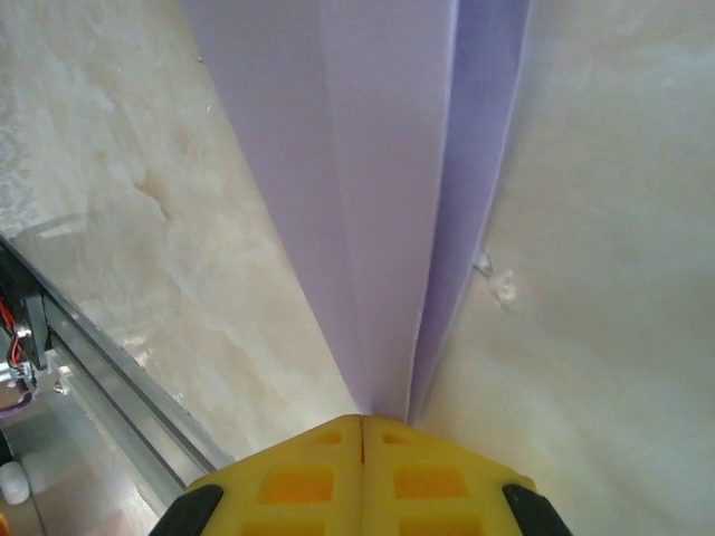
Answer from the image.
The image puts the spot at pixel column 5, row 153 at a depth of 0.271 m.
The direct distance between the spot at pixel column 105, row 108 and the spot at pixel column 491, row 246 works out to 0.152 m.
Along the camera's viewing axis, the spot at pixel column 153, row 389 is 0.193 m out.
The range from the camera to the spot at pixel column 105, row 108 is 0.157 m.
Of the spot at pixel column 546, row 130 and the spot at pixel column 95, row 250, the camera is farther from the spot at pixel column 95, row 250.
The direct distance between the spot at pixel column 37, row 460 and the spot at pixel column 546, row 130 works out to 0.630 m.
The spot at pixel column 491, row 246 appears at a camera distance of 0.070 m.
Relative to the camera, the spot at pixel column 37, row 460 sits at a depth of 0.496 m.
